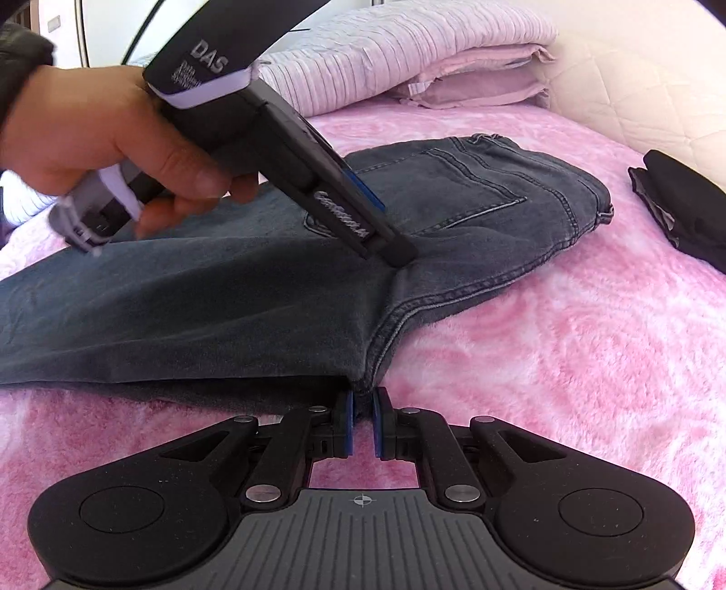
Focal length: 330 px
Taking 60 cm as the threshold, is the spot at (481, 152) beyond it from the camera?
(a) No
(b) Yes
(a)
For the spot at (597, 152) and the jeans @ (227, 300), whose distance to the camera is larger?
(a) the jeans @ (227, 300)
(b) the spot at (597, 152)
(b)
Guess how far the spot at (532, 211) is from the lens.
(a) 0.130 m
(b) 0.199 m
(b)
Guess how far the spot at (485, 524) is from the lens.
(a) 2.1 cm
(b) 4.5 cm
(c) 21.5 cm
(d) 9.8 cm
(b)
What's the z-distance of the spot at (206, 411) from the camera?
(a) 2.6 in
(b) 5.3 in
(b)
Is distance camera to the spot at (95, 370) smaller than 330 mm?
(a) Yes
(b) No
(a)
